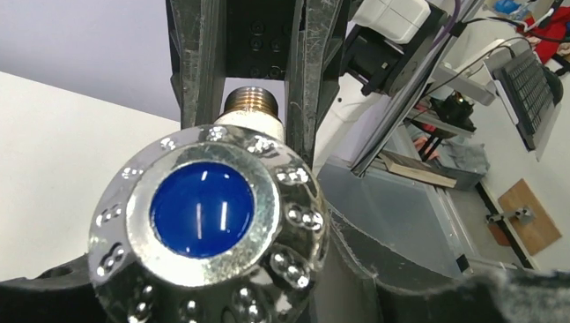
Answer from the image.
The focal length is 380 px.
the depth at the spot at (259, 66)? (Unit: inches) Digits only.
7.6
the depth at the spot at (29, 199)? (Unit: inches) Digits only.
22.5
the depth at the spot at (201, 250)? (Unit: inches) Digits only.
2.4
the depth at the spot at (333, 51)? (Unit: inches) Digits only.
5.7
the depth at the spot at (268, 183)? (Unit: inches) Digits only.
2.7
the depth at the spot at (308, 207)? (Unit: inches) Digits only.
2.7
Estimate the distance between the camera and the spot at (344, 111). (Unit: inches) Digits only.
21.3
